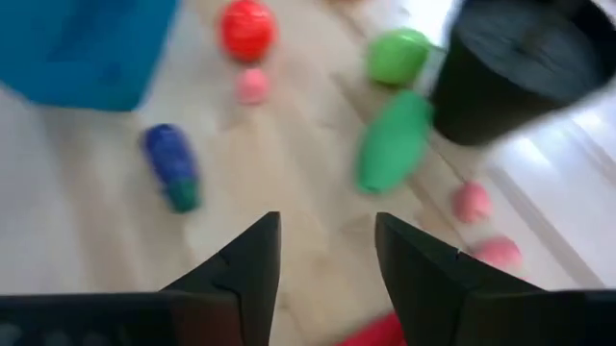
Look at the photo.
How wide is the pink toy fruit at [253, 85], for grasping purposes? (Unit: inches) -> 1 inch.
